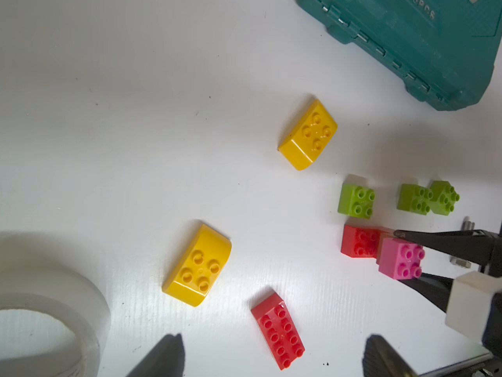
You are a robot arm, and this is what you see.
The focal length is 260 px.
Q: Between the claim that the long red brick at pixel (x=276, y=339) is further left than the small red brick at pixel (x=360, y=240) and the claim that the small red brick at pixel (x=360, y=240) is further left than the long red brick at pixel (x=276, y=339), which is mistaken, the first claim or the second claim?
a) the second claim
b) the first claim
A: a
Q: Knock the small red brick at pixel (x=360, y=240) into the long red brick at pixel (x=276, y=339): which way does the long red brick at pixel (x=276, y=339) go on camera, right or left?
a) right
b) left
A: b
